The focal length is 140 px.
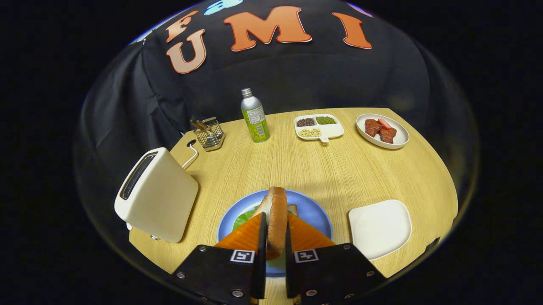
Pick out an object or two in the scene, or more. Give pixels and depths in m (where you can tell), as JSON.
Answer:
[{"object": "white toaster", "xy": [158, 194]}, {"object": "blue plate", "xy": [314, 212], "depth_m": 0.230}, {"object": "wooden table", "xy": [297, 165], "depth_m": 0.349}, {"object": "green-labelled metal bottle", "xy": [254, 116], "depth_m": 0.384}, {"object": "white square tray", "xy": [379, 227], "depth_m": 0.173}, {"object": "wire holder", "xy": [208, 133]}]

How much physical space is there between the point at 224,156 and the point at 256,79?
43.8 cm

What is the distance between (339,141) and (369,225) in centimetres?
29.1

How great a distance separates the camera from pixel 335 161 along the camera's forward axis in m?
0.336

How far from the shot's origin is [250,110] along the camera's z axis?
0.368 metres

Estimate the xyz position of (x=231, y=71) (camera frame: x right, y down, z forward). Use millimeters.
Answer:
(-207, -474, 513)

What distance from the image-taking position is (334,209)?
23.9 cm

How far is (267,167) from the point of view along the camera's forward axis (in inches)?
14.18

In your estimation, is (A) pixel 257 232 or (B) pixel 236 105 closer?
(A) pixel 257 232

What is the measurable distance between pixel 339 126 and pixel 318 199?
11.95 inches

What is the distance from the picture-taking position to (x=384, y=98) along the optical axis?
50.3 centimetres

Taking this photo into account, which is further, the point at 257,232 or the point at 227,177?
the point at 227,177

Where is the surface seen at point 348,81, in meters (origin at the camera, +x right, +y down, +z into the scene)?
(0.342, -0.414, 0.487)

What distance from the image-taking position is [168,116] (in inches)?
26.69

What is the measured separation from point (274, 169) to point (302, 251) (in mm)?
290

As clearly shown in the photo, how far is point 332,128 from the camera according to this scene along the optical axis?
1.409 feet

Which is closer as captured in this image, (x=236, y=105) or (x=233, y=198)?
(x=233, y=198)

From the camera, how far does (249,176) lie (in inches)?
13.72
